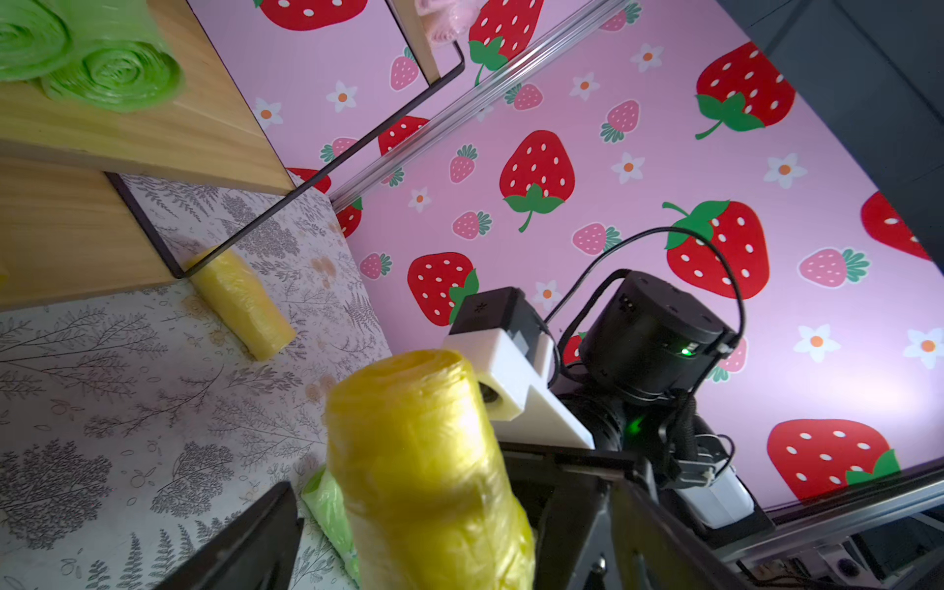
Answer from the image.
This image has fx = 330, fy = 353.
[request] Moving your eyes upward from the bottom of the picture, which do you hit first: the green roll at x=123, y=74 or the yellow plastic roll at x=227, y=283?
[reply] the yellow plastic roll
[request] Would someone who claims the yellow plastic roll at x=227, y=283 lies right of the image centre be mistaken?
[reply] yes
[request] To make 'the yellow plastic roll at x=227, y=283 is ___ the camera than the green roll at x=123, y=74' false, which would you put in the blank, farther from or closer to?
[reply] closer to
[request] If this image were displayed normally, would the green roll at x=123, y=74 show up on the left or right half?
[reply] left
